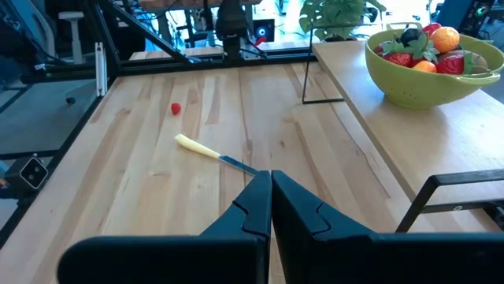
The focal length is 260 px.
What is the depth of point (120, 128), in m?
0.58
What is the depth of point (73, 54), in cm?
77.4
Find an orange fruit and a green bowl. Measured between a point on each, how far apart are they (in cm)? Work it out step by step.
Orange fruit: at (445, 36), depth: about 29.0 cm
Green bowl: at (415, 89), depth: about 28.8 cm
Difference across the image: about 7.1 cm
Depth difference = 29.0 - 28.8 = 0.2 cm
Distance = sqrt(difference across the image^2 + depth difference^2) = sqrt(7.1^2 + 0.2^2) = 7.1 cm
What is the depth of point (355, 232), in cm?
5.9
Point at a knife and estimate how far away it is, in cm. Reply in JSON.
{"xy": [187, 143], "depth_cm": 51.3}
